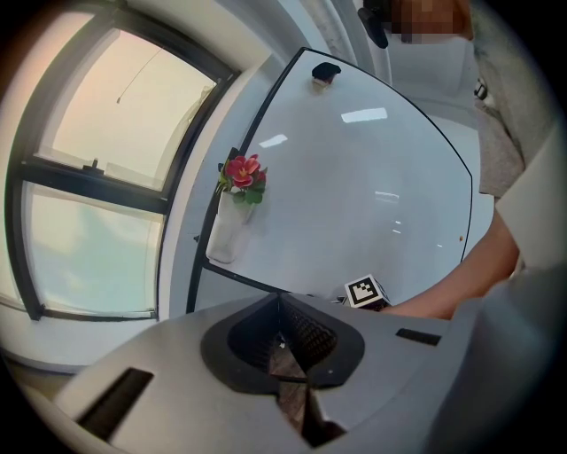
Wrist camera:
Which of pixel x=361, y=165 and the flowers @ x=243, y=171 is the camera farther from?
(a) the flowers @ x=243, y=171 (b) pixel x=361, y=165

(b) pixel x=361, y=165

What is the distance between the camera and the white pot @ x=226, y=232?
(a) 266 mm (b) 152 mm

(a) 266 mm

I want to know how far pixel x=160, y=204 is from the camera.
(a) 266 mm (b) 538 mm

(b) 538 mm

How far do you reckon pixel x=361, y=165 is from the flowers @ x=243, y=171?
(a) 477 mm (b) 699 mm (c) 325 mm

(c) 325 mm

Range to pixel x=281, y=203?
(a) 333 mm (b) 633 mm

(a) 333 mm

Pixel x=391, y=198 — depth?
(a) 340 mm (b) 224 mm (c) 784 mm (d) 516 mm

(a) 340 mm

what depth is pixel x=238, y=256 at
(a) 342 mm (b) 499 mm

(a) 342 mm

